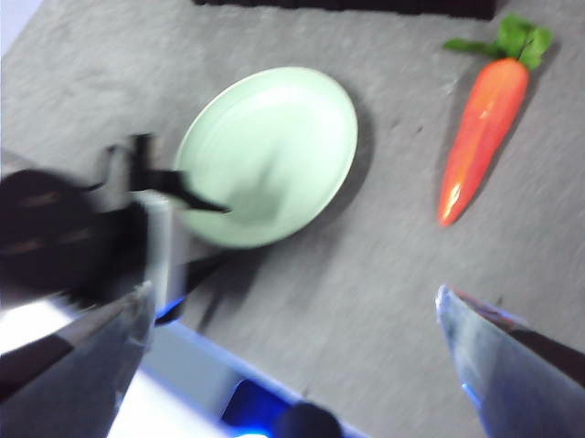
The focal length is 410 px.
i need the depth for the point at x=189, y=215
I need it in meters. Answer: ~0.431 meters
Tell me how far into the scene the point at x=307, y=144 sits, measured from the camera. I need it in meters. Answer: ~0.417 meters
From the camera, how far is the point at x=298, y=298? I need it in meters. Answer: ~0.360 meters
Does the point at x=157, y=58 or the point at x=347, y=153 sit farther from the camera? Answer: the point at x=157, y=58
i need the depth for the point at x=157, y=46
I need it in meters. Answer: ~0.580 meters
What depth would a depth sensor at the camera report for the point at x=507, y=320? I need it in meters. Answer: ~0.108 meters
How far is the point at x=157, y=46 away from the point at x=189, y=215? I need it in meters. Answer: ~0.294 meters
